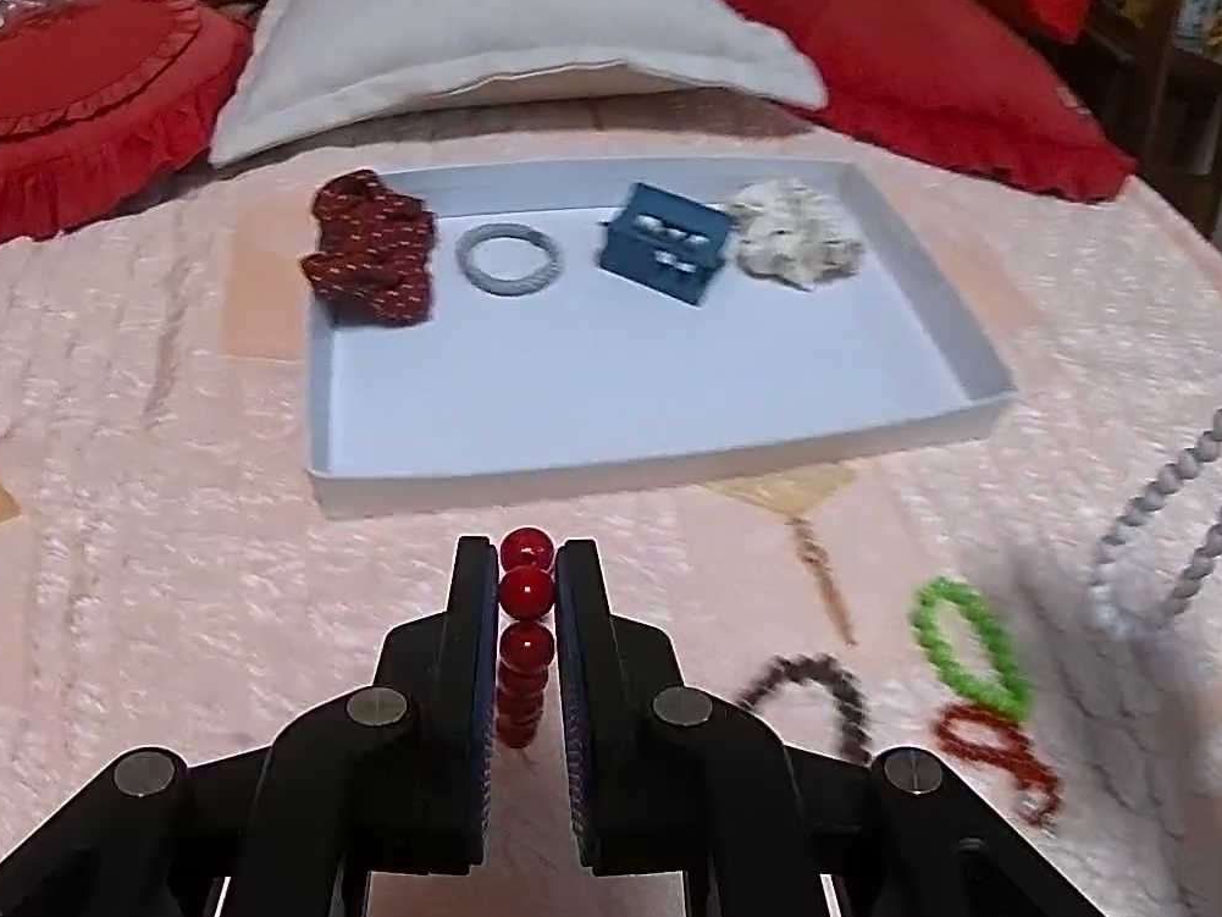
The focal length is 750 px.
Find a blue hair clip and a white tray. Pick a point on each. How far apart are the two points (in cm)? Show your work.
Blue hair clip: pixel (668, 244), depth ≈ 38.4 cm
White tray: pixel (958, 352), depth ≈ 36.1 cm
Offset in the image plane ≈ 17.1 cm
Depth offset = 38.4 - 36.1 = 2.3 cm
Total distance = sqrt(offset in the image plane^2 + depth offset^2) = sqrt(17.1^2 + 2.3^2) = 17.3 cm
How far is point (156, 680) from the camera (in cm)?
24.9
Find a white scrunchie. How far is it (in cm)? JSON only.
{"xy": [800, 232], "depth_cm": 39.1}
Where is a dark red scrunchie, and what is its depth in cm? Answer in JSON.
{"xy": [372, 248], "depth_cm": 35.6}
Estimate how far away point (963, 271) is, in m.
0.43
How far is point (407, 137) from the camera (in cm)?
50.4
